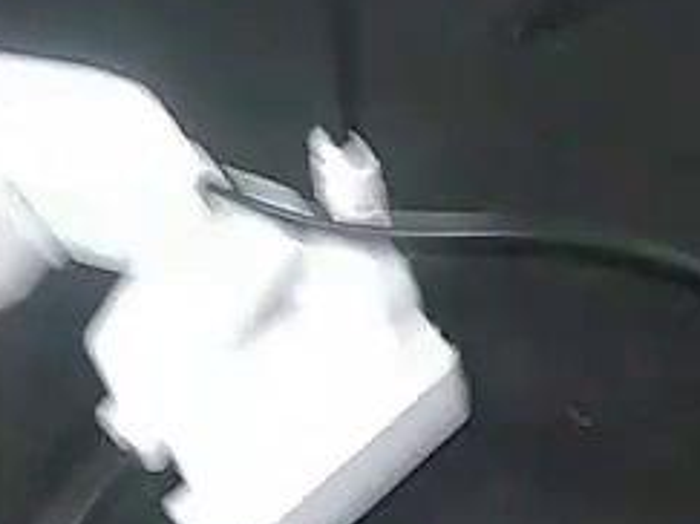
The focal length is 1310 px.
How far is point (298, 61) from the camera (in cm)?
31.3
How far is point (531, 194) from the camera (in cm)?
27.9
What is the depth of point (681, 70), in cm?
29.4
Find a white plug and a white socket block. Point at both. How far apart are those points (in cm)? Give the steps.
White plug: at (36, 197), depth ~ 24.4 cm
White socket block: at (266, 369), depth ~ 23.7 cm
Offset across the image ~ 5.4 cm
Depth offset = 24.4 - 23.7 = 0.7 cm
Straight-line distance = sqrt(offset across the image**2 + depth offset**2) = sqrt(5.4**2 + 0.7**2) = 5.4 cm
